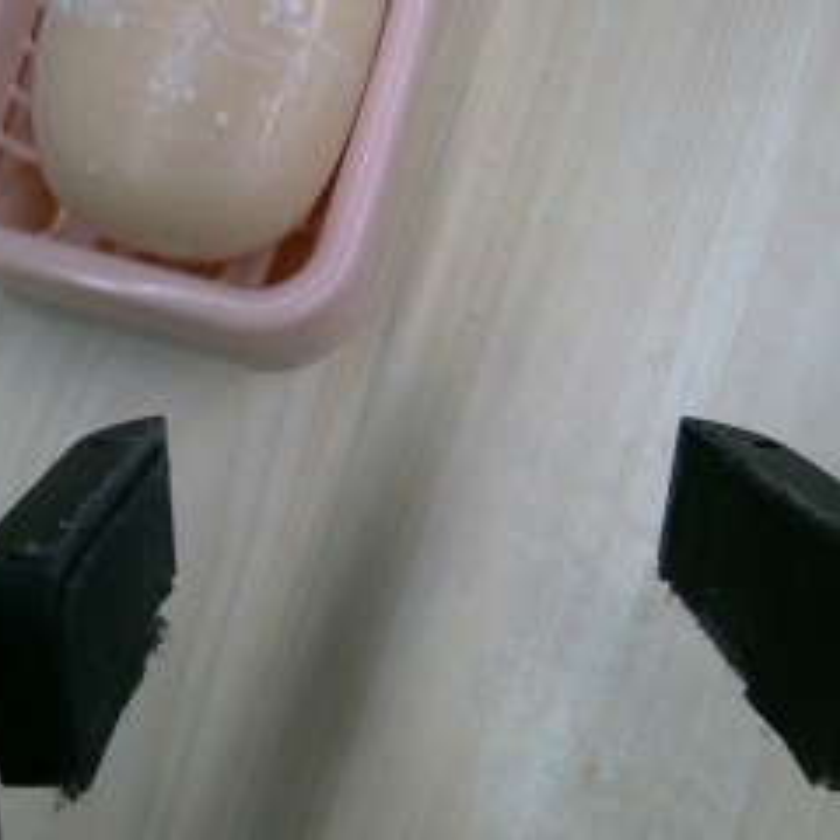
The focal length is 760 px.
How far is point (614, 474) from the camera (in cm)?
16.2
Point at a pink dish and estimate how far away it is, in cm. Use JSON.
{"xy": [267, 306], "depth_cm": 13.2}
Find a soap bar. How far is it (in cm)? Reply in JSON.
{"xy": [197, 92], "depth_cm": 12.3}
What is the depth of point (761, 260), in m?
0.166
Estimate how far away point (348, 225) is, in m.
0.132
